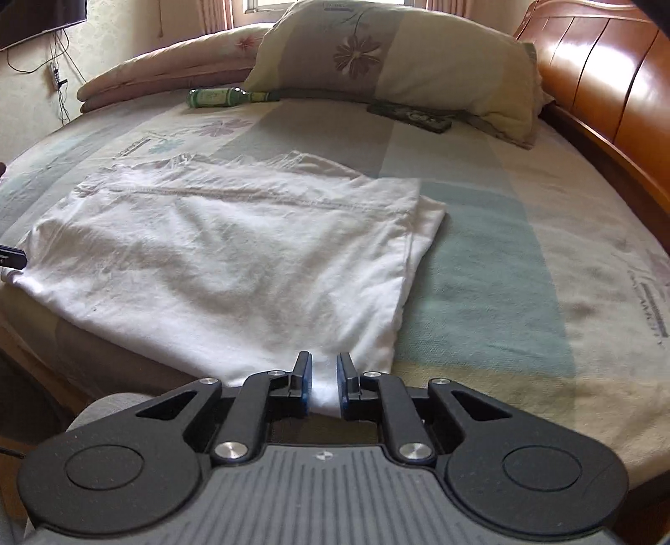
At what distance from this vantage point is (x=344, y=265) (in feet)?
0.757

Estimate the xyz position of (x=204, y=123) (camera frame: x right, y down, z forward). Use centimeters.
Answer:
(-24.7, -33.9, 54.6)

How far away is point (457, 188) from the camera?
33.0 centimetres

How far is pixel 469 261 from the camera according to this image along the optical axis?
240 millimetres

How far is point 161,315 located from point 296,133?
0.383 metres

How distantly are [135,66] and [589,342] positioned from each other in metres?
1.516

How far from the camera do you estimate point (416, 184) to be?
29.7cm

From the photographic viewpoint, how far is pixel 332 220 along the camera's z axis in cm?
26.9

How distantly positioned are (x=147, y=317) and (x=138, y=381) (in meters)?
0.046

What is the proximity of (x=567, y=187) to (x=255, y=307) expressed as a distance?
0.485 metres

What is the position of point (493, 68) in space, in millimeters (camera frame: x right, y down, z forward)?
(340, -438, 440)

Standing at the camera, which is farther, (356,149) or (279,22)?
(279,22)

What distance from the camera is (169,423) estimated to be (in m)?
0.061

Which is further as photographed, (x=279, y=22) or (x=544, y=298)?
(x=279, y=22)

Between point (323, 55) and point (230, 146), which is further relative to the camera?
point (323, 55)

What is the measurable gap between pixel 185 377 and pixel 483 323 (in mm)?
201

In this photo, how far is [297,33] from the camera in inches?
21.33

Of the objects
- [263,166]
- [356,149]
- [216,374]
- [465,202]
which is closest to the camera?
[216,374]

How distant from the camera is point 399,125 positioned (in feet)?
1.625

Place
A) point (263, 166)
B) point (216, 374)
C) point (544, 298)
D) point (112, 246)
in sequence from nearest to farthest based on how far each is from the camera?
point (216, 374) < point (544, 298) < point (112, 246) < point (263, 166)

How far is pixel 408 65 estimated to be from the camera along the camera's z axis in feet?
1.623

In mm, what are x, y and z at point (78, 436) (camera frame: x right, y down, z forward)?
(-56, 34, 48)

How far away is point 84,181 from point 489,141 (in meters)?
0.701
